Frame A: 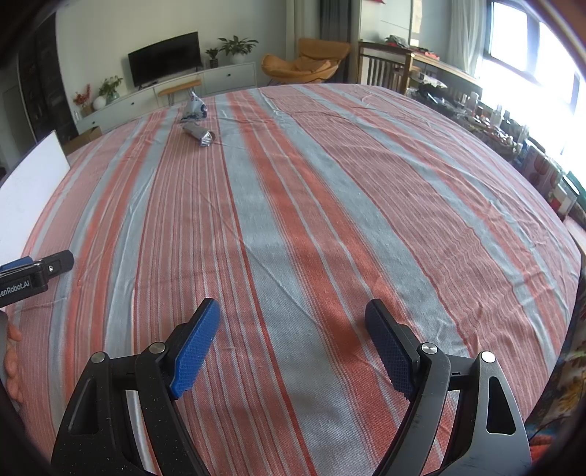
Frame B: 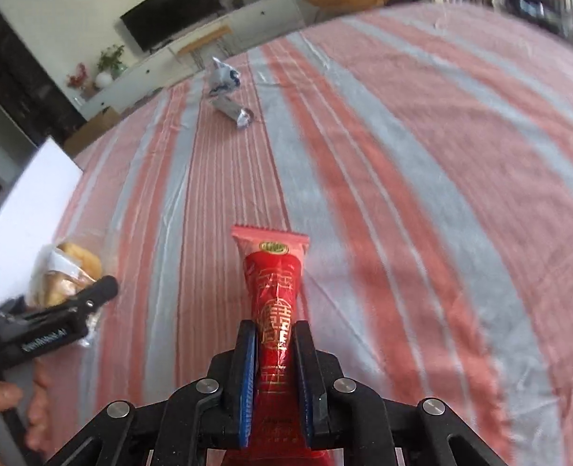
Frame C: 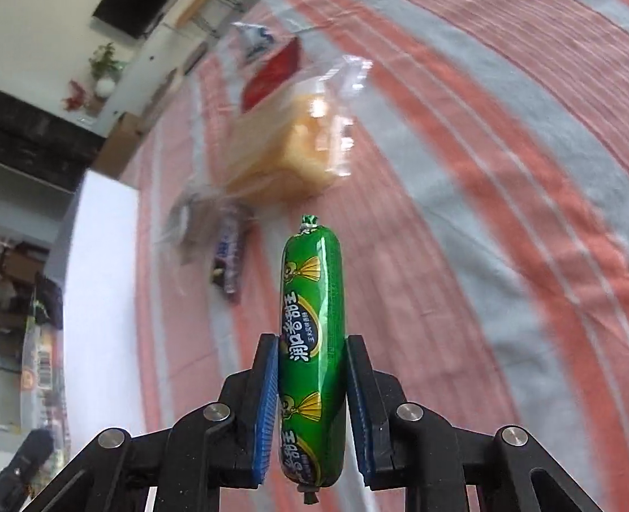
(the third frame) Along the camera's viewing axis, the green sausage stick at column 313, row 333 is 11.1 cm out.
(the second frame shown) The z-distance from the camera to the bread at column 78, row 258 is 19.6 cm.
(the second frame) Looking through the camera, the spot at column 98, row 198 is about 33.0 cm away.
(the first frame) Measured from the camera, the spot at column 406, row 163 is 22.3 cm away.
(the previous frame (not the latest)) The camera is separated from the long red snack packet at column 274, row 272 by 13.0 cm.
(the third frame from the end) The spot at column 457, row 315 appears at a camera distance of 11.1 cm.
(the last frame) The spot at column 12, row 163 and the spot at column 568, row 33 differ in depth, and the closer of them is the spot at column 568, row 33.
